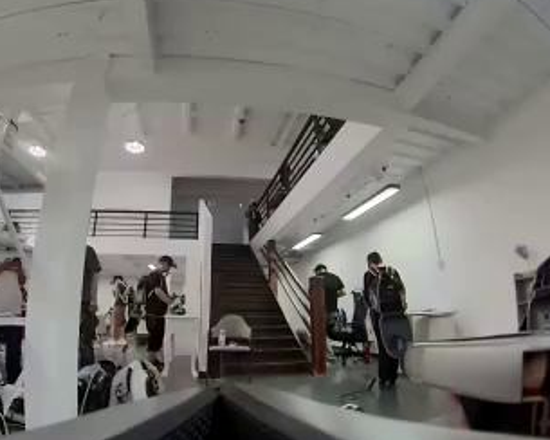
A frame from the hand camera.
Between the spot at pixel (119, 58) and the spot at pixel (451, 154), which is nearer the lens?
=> the spot at pixel (119, 58)
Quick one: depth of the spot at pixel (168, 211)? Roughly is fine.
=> 6.4 m
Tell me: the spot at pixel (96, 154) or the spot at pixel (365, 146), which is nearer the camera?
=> the spot at pixel (96, 154)
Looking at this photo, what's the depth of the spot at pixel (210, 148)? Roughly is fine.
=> 7.2 m
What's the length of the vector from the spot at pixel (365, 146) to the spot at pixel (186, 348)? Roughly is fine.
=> 3.3 m
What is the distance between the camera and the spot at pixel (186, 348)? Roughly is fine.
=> 3.3 m
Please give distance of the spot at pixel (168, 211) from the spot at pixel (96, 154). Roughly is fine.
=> 5.2 m
